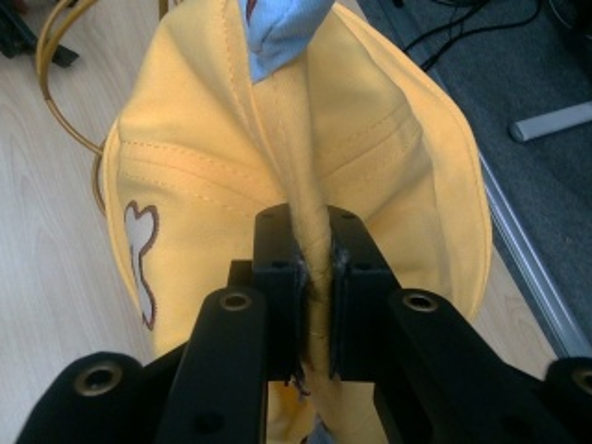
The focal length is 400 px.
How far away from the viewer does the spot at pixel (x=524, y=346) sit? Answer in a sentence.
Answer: Seen from the camera, the spot at pixel (x=524, y=346) lies at a depth of 48.2 centimeters.
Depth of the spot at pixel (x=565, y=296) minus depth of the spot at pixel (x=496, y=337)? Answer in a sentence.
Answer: Along the viewing axis, the spot at pixel (x=565, y=296) lies beyond the spot at pixel (x=496, y=337) by 80.5 centimeters.
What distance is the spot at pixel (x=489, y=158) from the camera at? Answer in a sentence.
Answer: The spot at pixel (x=489, y=158) sits 137.2 centimeters from the camera.
